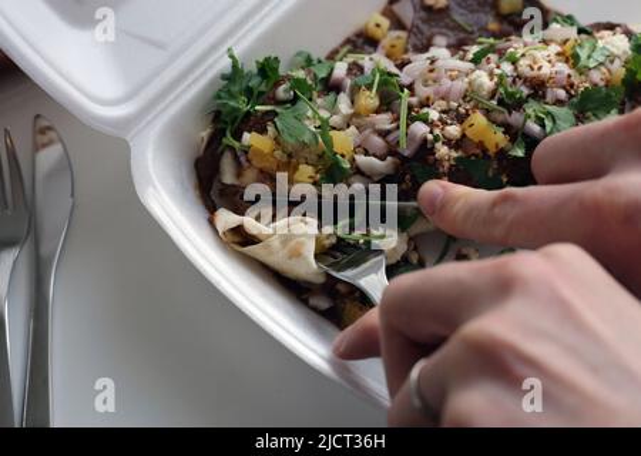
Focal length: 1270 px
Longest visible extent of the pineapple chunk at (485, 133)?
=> 2.3 cm
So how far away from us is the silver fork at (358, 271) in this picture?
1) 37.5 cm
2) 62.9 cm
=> 2
